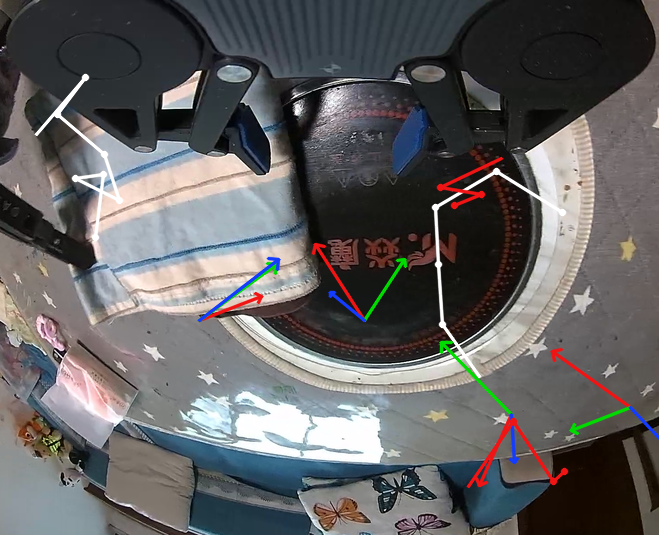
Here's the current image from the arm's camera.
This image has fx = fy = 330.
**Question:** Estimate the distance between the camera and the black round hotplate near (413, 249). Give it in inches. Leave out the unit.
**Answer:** 8.7

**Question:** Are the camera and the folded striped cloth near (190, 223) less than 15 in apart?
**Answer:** yep

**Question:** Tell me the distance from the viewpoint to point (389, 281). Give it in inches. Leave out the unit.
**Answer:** 9.3

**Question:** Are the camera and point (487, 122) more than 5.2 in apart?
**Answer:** nope

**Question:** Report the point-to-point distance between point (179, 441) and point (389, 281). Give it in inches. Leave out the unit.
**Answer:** 60.4

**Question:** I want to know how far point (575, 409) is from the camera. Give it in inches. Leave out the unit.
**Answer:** 11.7

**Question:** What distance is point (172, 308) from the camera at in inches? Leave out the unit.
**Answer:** 8.7

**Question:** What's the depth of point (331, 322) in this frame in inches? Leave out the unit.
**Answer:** 10.5

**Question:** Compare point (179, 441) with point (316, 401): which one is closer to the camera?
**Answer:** point (316, 401)

